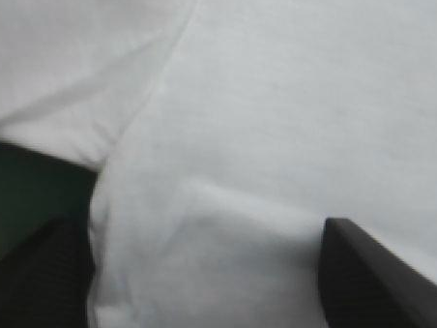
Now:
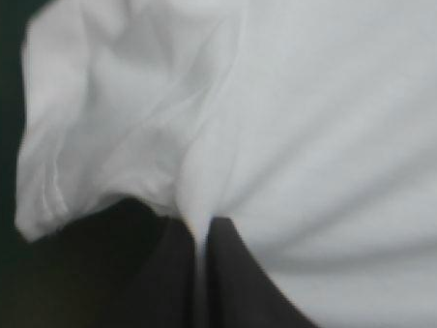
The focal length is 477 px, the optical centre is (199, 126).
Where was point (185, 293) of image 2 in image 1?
on the gripper
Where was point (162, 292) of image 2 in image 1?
on the gripper
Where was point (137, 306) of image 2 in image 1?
on the gripper
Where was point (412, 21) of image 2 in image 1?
out of view
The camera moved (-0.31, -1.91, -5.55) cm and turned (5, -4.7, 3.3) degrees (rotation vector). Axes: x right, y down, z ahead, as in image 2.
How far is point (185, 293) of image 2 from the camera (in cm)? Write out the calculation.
Match in image 1: it moves with the camera, so can't triangulate
Depth ≈ 8.7 cm
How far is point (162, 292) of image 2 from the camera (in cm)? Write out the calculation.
Match in image 1: it moves with the camera, so can't triangulate
Depth ≈ 8.2 cm
